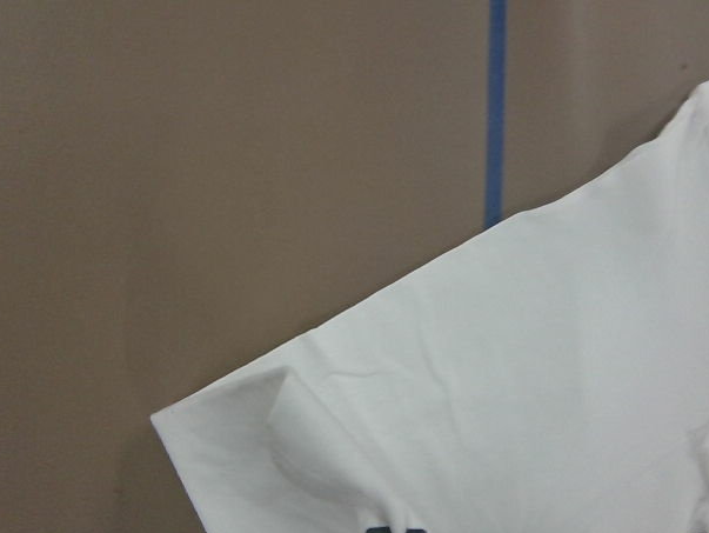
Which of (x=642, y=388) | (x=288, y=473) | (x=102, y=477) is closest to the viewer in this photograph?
(x=288, y=473)

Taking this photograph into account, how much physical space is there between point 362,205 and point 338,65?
0.073 meters

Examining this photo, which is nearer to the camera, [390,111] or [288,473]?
[288,473]

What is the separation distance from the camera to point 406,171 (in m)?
0.277

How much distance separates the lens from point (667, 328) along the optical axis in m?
0.281

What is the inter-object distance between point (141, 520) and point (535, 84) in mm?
289

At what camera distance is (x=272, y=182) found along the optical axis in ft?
0.888

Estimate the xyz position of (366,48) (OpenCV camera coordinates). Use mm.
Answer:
(6, -112, 280)

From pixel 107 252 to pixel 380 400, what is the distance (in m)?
0.147

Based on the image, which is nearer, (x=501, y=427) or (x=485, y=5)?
(x=501, y=427)

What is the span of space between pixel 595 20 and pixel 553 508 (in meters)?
0.253

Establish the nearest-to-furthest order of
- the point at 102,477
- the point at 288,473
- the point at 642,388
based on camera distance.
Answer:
the point at 288,473 < the point at 102,477 < the point at 642,388

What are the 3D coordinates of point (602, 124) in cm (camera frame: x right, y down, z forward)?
(13.1, -7.5, 28.8)

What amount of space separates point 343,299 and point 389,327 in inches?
1.04

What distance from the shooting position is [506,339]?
273 mm

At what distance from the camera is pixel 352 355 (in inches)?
10.17

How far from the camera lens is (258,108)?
0.896 ft

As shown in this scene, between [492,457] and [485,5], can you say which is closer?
[492,457]

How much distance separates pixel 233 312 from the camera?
264 mm

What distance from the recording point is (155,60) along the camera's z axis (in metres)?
0.271

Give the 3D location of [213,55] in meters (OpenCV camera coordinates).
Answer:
(-0.070, -0.105, 0.274)

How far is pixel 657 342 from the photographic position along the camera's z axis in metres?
0.280
